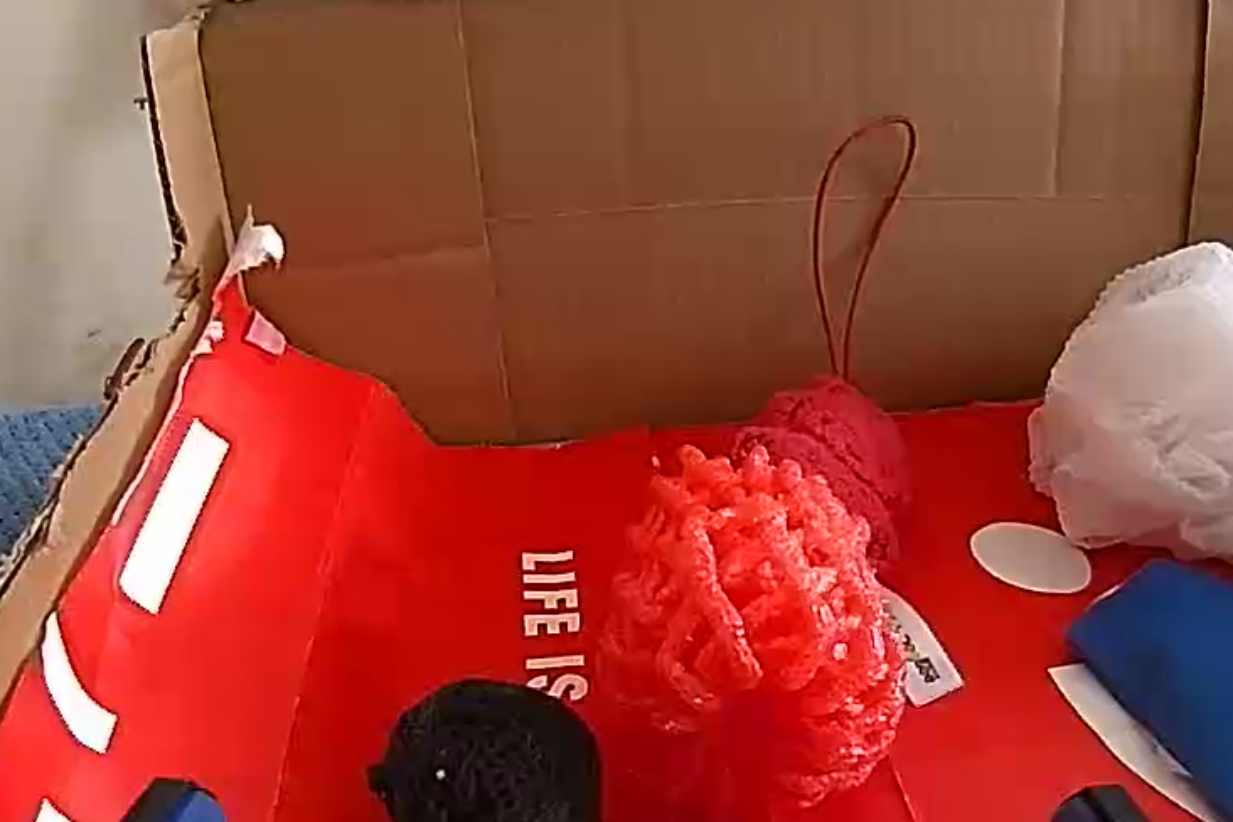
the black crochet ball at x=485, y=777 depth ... 152 millimetres
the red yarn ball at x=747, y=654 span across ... 46 millimetres
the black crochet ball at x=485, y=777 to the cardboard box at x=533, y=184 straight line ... 166 millimetres
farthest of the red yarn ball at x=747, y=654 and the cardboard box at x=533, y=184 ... the cardboard box
